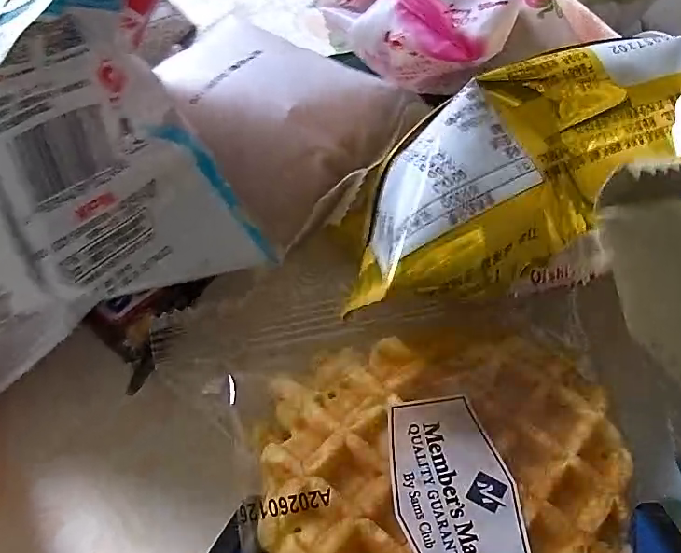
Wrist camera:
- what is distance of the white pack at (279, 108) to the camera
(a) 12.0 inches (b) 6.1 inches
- b
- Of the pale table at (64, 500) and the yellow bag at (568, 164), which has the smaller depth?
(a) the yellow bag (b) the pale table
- a
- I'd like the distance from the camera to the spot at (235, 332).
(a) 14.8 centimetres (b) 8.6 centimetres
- a
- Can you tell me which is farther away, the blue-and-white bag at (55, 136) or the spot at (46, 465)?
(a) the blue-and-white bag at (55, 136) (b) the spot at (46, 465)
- b
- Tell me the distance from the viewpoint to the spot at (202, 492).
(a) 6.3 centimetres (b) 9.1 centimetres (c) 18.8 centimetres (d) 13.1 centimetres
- d
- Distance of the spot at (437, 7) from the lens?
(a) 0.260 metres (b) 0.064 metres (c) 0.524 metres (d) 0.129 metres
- d
